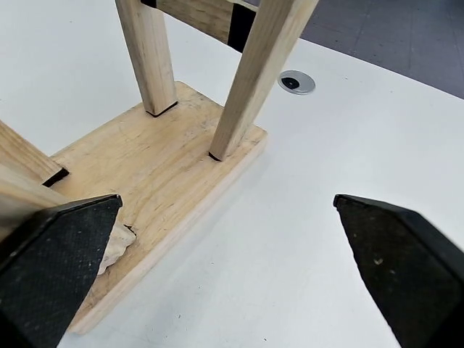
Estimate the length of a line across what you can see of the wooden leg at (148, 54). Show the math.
Physical size ≈ 3.4 cm
Edge pixels: (131, 59), (168, 49)
Apparent size = √((168 - 131)² + (59 - 49)²) = 38 px
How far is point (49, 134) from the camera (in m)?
0.246
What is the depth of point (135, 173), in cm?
20.1
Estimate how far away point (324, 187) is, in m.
0.242
